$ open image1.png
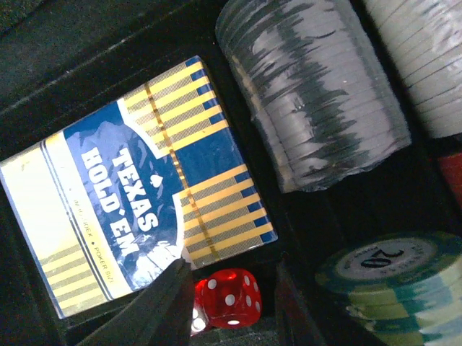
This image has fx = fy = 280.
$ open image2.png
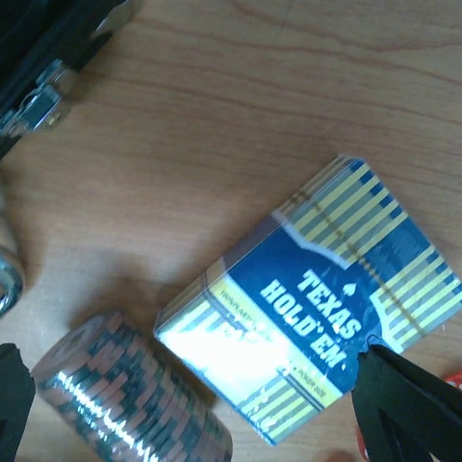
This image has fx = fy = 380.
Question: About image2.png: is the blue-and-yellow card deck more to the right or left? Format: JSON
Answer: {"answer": "right"}

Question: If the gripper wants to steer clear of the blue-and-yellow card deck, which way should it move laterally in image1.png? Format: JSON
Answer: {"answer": "right"}

